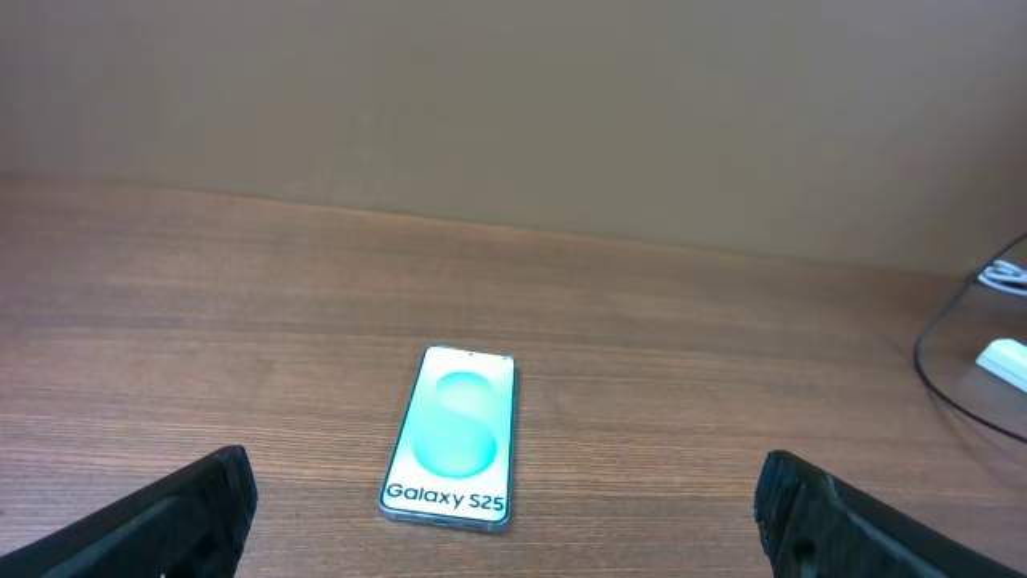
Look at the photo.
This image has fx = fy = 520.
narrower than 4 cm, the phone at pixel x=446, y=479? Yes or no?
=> no
